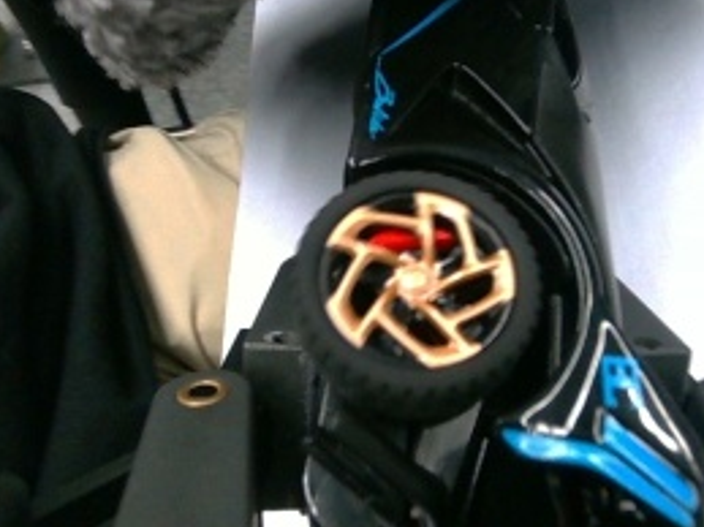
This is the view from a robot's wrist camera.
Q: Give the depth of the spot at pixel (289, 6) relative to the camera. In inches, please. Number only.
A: 6.8
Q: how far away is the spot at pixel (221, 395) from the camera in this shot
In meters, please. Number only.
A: 0.069
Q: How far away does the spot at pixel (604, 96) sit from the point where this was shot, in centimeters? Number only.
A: 13.8
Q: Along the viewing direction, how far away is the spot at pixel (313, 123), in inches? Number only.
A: 5.9
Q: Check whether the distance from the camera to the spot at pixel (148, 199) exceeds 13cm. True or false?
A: True.
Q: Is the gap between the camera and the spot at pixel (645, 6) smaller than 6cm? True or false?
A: False.
